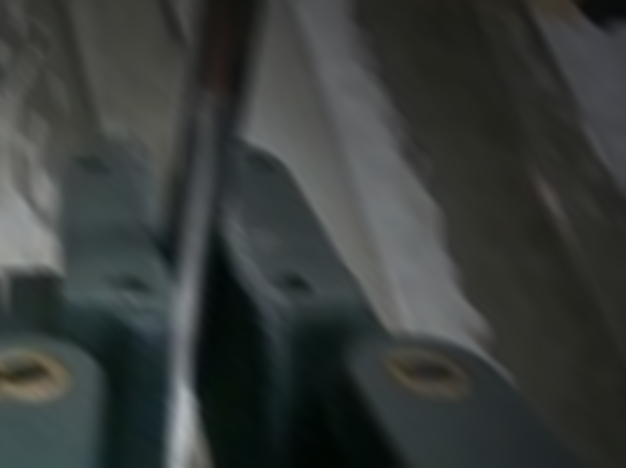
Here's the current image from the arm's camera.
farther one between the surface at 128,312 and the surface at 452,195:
the surface at 452,195
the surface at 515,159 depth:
36.4 centimeters
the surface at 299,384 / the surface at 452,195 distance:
30.4 centimeters
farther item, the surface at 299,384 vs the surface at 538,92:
the surface at 538,92
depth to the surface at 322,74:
42.2 centimeters
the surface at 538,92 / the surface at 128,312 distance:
34.6 centimeters
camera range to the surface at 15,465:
6.1 centimeters
